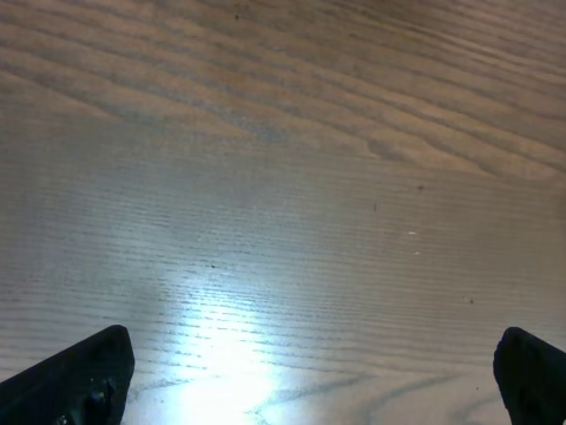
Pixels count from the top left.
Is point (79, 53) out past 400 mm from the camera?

no

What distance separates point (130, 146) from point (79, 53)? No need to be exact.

60 mm

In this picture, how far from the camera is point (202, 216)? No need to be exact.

268 mm

